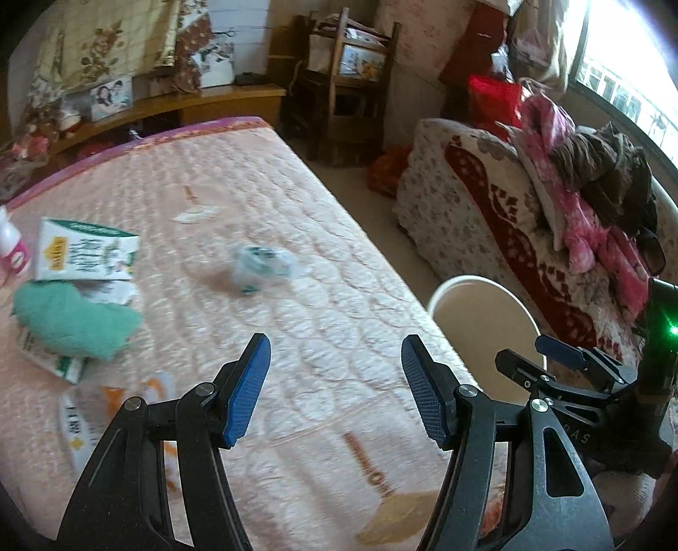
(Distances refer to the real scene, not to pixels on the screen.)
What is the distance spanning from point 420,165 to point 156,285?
0.859 m

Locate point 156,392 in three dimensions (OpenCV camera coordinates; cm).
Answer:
(-13.9, 8.9, 15.3)

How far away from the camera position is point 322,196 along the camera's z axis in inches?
13.89

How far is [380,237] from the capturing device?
1.010m

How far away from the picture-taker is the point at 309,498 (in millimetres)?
128

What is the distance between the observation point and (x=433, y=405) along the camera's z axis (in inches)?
2.94

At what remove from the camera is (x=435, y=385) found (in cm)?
7.9

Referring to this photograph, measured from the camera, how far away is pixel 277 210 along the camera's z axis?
316 mm

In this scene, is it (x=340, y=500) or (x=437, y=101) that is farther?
(x=437, y=101)

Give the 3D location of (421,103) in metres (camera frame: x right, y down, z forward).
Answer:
(0.502, -1.021, 1.224)

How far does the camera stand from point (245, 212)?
0.303 meters

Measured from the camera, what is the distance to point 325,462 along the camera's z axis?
0.487ft

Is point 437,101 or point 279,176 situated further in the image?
point 437,101

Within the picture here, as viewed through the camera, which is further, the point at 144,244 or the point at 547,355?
the point at 144,244

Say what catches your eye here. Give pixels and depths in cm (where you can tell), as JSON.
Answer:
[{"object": "teal cloth", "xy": [72, 320]}, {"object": "orange-printed flat wrapper", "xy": [85, 420]}, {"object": "pink quilted bed", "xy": [263, 187], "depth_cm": 34.7}, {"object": "green-and-white carton", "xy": [85, 257]}, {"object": "wooden chair", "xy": [343, 89], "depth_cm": 108.6}]

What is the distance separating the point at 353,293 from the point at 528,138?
0.684 meters

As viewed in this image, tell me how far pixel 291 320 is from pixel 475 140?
0.715 meters

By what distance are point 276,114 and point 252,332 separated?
1338 millimetres
